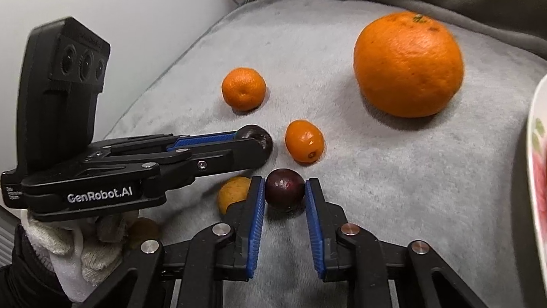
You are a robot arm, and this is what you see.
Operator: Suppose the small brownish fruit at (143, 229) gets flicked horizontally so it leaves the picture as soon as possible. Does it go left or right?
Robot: left
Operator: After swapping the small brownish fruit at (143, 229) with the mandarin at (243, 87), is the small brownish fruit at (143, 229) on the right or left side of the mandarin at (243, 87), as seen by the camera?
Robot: right
